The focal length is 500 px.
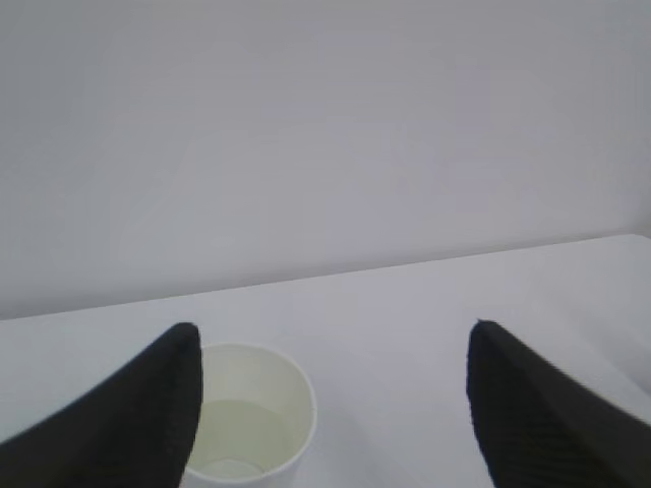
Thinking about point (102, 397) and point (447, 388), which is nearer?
point (102, 397)

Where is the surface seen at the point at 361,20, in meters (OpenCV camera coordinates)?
(0.032, -0.185, 0.450)

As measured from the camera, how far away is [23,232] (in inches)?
17.20

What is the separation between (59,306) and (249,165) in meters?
0.230

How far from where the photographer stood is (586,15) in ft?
1.790

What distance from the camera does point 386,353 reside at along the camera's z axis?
484mm

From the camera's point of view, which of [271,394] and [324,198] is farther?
[324,198]

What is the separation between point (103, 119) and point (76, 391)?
0.218m

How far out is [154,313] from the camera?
48.8 centimetres

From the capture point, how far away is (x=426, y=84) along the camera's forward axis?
514mm

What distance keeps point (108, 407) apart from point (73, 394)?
367mm

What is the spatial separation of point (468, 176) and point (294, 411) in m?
0.408

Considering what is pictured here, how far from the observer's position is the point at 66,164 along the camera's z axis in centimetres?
41.8

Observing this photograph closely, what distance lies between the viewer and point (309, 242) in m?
0.574

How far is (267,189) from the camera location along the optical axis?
0.510 meters

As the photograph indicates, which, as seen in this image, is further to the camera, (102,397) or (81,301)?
(81,301)

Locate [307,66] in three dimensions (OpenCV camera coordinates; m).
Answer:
(-0.016, -0.145, 0.453)
